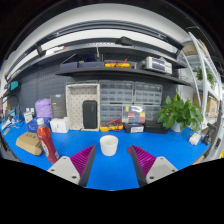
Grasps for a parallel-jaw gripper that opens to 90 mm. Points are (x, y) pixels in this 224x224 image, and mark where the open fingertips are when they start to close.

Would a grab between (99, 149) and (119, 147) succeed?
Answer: Yes

